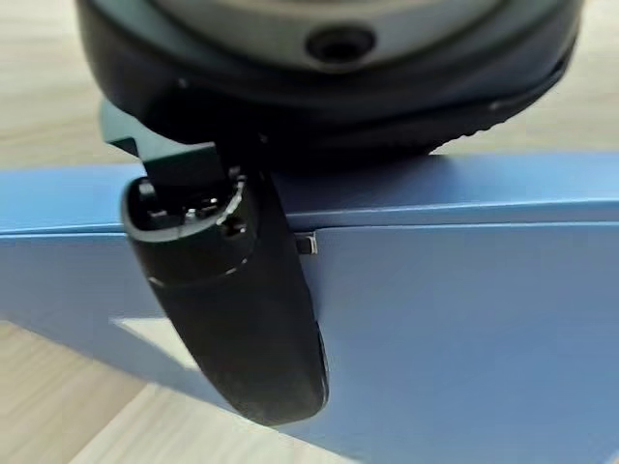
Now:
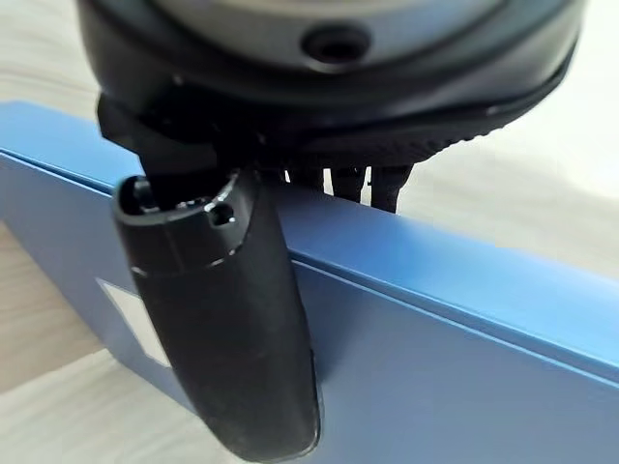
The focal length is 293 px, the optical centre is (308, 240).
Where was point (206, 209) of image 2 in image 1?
moved
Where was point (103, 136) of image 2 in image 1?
on the gripper
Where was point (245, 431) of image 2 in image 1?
on the gripper
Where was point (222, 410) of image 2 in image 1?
on the gripper
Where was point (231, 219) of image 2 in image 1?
moved
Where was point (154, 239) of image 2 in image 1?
on the gripper
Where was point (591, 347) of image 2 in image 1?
out of view
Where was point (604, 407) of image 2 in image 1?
out of view
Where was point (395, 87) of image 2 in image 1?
on the gripper
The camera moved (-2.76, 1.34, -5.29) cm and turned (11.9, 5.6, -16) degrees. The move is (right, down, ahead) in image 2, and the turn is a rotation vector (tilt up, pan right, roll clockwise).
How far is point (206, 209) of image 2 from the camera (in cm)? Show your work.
Match in image 1: it moved, so can't triangulate
Depth by eye ≈ 5.4 cm
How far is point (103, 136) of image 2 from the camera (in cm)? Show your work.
Match in image 1: it moves with the camera, so can't triangulate
Depth by eye ≈ 6.0 cm
